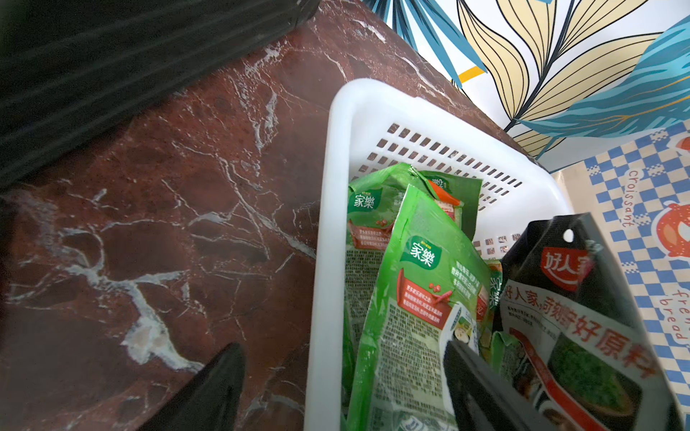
> Could you tell me the side and height adjustment to line the gripper up with the white perforated basket at (386, 128) in meters? A rough figure will do.
Right by 0.03 m, up by 0.06 m
> How far into the scene is the white perforated basket at (386, 128), counting from the camera in meters? A rough figure will do.
Approximately 0.17 m
> what sideways move puts the gripper in line with the green packet at (432, 280) in meters? A rough figure will do.
Right by 0.06 m
> From where this photo was taken, how far away is the green packet at (432, 280) in meters? A rough figure will do.
Approximately 0.15 m
